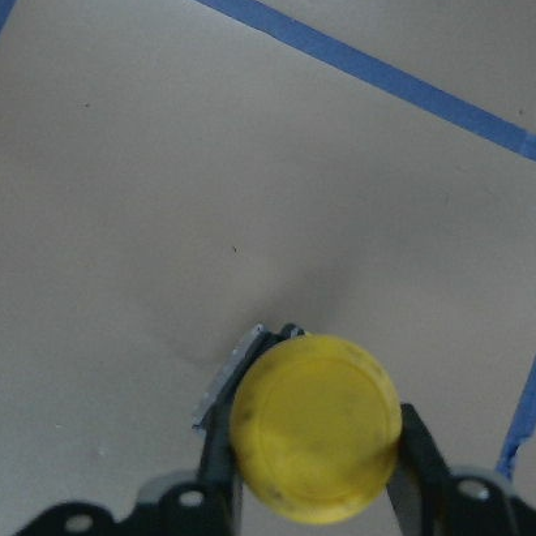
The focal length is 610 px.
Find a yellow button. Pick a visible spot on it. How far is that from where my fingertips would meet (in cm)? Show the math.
Where the fingertips would meet: at (312, 444), depth ≈ 16.0 cm
Yellow button: at (314, 420), depth ≈ 14.0 cm
Ahead = object depth - fingertip depth = 14.0 - 16.0 = -2.0 cm
Right of the fingertips ≈ -0.1 cm
Down from the fingertips ≈ -1.3 cm
Distance = √(ahead² + right² + down²) = √((-2.0)² + (-0.1)² + (-1.3)²) = 2.4 cm
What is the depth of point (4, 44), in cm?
21.7
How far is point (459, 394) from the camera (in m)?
0.23
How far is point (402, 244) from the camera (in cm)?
23.1
